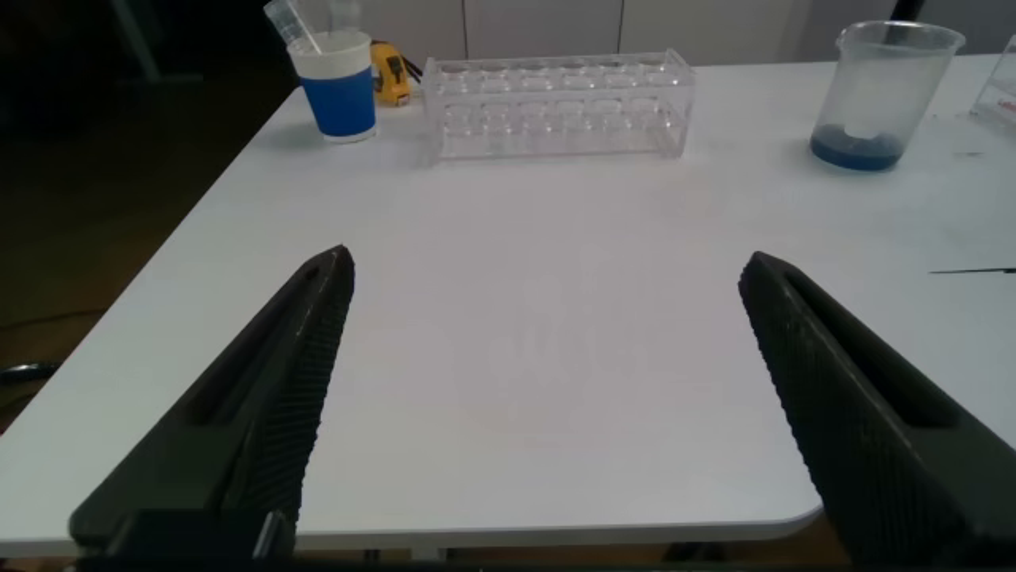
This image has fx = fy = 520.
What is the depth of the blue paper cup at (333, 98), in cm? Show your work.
Actual span: about 10.1 cm
Edge pixels: (328, 33), (337, 142)
Span in the image = sqrt((337 - 328)^2 + (142 - 33)^2) = 109 px
Distance = focal length * actual span / span in the image = 520 * 10.1 / 109 = 48.2 cm
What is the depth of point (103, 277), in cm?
161.7
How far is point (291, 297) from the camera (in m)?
0.094
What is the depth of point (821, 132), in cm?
45.2
